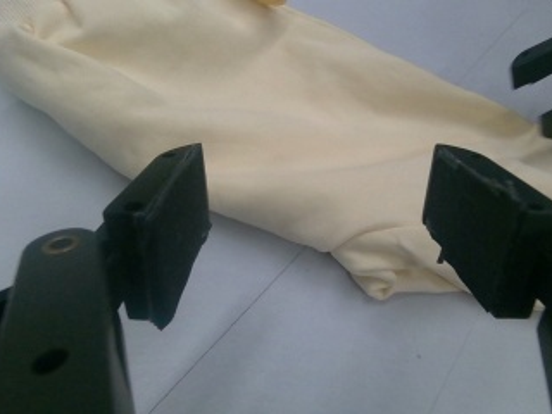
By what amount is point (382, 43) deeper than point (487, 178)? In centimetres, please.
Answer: 21.1 cm.
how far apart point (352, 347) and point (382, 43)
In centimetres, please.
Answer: 23.8 cm.
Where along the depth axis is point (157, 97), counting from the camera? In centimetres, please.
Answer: 18.9 cm.
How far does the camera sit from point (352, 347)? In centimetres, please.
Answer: 17.3 cm.
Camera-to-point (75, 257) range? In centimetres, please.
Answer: 7.2 cm.
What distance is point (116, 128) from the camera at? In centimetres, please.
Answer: 18.1 cm.
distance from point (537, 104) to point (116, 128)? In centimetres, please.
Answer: 32.0 cm.
